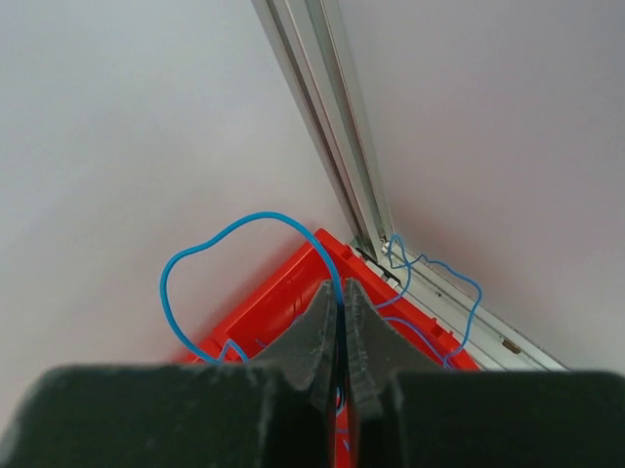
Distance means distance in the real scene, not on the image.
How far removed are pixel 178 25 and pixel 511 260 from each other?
245mm

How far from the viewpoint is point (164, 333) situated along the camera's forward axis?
1.025ft

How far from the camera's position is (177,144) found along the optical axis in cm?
24.2

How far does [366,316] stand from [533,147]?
13.7cm

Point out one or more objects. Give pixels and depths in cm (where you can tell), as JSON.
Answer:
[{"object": "tray", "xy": [268, 292], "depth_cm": 33.4}, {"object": "aluminium frame post", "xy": [331, 136], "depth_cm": 28.6}, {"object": "thin blue cable", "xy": [210, 243]}]

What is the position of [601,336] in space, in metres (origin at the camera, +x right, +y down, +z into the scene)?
(0.190, 0.068, 0.261)

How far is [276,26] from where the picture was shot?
23.3cm

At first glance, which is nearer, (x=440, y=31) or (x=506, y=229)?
(x=440, y=31)

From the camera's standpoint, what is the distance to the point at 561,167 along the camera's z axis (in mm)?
184

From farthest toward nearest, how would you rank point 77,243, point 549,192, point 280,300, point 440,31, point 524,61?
point 280,300 → point 77,243 → point 549,192 → point 440,31 → point 524,61

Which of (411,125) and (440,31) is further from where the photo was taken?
(411,125)

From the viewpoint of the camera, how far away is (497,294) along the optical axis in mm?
337

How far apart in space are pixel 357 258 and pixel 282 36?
0.537ft

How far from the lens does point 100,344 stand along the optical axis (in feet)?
0.914

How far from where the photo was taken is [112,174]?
0.741 feet

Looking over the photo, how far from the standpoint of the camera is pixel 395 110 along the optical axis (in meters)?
0.254

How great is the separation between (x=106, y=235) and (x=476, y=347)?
312mm

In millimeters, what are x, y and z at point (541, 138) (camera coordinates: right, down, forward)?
(103, -43, 182)
